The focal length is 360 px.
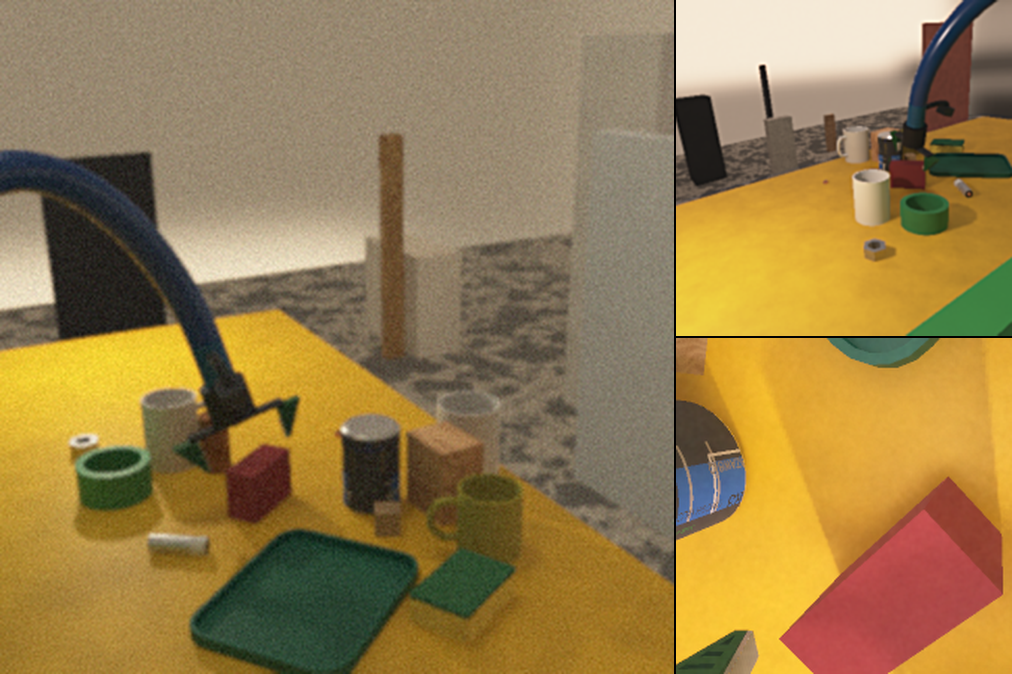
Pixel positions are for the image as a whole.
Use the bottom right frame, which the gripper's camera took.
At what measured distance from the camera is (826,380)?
0.628ft

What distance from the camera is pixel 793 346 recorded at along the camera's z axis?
19.4cm

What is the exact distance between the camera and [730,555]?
0.815 ft

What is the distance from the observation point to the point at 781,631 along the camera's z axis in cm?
24.9

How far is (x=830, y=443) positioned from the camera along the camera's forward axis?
0.199m

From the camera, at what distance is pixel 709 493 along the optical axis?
0.198 m

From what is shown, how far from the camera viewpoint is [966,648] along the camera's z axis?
197mm

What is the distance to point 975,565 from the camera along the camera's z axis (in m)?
0.117

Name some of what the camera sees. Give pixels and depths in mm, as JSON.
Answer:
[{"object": "block", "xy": [902, 594], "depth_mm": 131}]
